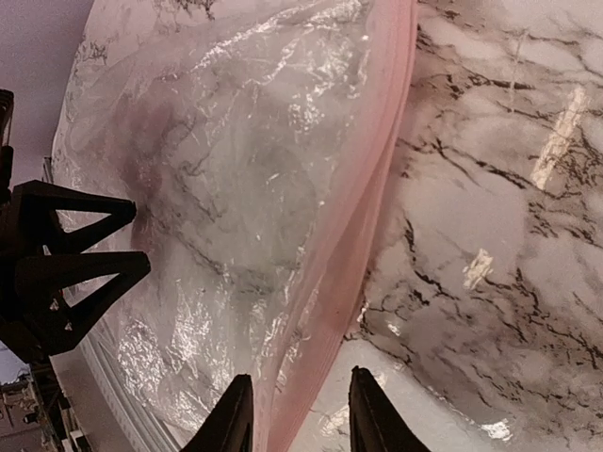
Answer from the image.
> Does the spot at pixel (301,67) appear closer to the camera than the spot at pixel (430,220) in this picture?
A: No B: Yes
A
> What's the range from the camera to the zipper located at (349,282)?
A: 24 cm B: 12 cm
B
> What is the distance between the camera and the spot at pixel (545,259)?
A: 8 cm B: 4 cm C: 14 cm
A
